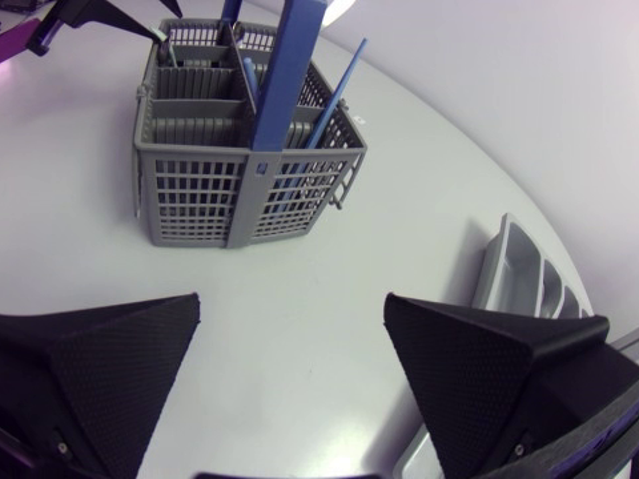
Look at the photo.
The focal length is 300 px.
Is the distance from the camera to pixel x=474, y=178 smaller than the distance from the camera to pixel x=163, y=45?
no
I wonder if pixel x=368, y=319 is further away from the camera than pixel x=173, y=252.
yes
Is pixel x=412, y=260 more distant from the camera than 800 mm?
no
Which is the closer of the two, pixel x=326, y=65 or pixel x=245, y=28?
pixel x=245, y=28
